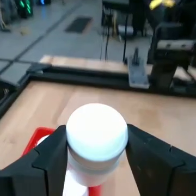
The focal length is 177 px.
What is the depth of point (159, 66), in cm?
43.1
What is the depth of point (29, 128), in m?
0.366
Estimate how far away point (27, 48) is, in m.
2.836
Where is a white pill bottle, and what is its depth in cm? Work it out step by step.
Location: (97, 136)
Edge pixels: (68, 145), (125, 145)
Size in pixels = 125 - 68 = 57 px
Physical size ≈ 3.0 cm
Distance = focal length * physical size / size in pixels = 177 * 3.0 / 57 = 9.3 cm
